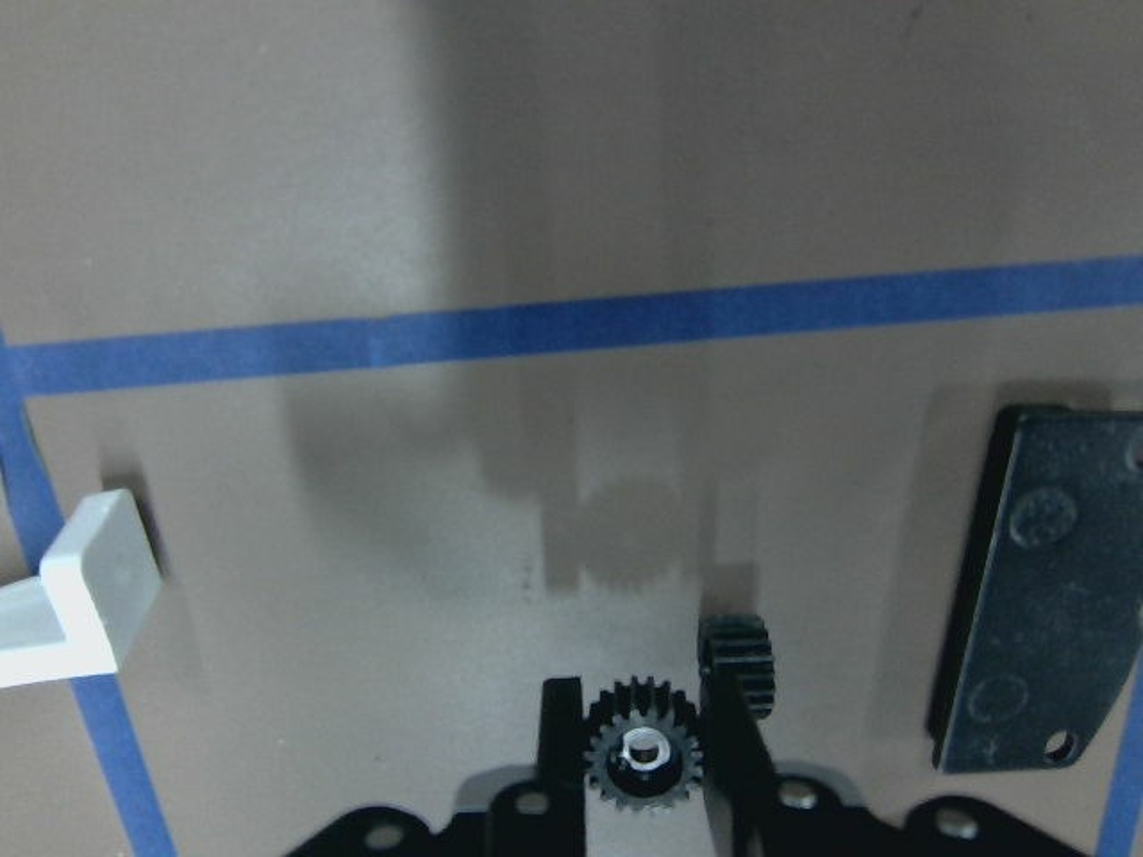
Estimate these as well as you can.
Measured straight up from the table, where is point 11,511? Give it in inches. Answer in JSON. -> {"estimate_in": 0.0}
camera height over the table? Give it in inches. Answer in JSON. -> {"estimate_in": 6.0}
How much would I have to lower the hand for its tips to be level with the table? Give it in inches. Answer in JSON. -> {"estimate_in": 1.0}
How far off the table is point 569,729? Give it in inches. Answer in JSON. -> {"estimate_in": 1.9}
